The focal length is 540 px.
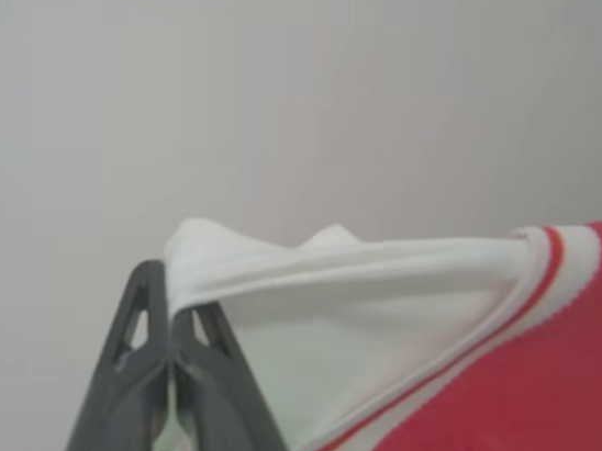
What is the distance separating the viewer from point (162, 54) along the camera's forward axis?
0.367 m

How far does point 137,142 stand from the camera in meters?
0.371

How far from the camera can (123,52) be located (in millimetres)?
352

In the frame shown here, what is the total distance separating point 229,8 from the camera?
0.385 metres

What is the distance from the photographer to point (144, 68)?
0.362 metres

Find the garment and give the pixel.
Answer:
(568, 429)

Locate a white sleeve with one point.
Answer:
(347, 265)

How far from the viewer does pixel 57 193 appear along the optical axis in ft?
1.148

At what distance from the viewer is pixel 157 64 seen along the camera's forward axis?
0.366 meters

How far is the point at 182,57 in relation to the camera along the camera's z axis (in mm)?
376
